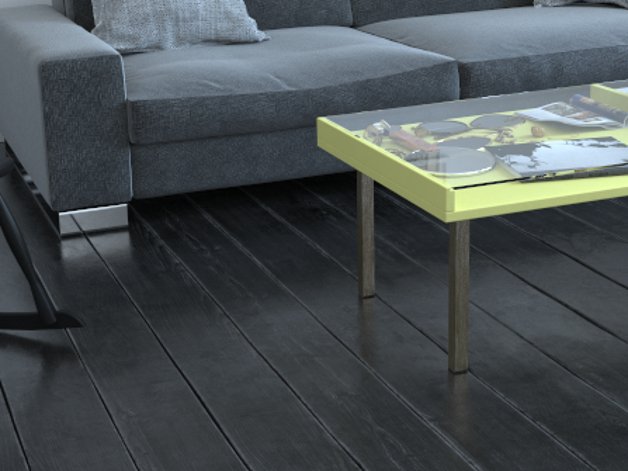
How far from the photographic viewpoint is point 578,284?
2.87 metres

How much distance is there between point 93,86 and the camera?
3133mm

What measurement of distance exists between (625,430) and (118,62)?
5.24 feet

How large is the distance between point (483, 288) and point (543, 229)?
442 mm

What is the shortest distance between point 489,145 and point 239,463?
8.79m

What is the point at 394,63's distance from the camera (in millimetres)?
3470

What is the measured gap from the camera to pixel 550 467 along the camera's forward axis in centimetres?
209

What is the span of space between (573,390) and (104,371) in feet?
2.94

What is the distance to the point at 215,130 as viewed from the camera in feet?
10.7

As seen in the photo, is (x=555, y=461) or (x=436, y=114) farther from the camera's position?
(x=436, y=114)

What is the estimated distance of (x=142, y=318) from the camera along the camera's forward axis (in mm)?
2708

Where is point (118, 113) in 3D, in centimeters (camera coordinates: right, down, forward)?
(-51, -32, 318)

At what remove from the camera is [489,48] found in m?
3.59

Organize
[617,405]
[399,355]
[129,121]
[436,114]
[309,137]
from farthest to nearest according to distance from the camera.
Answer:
[436,114]
[309,137]
[129,121]
[399,355]
[617,405]

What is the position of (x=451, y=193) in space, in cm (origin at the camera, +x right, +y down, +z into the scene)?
(24, -8, 222)

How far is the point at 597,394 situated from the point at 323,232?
3.47 feet

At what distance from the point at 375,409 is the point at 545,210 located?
4.13 ft

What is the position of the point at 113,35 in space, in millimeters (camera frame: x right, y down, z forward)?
(-590, -587, 3581)

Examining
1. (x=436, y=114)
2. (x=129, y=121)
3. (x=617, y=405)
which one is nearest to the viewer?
(x=617, y=405)

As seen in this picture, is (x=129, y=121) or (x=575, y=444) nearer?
(x=575, y=444)

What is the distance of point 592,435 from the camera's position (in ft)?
7.20

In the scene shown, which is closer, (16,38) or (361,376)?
(361,376)

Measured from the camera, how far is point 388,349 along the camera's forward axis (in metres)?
2.54
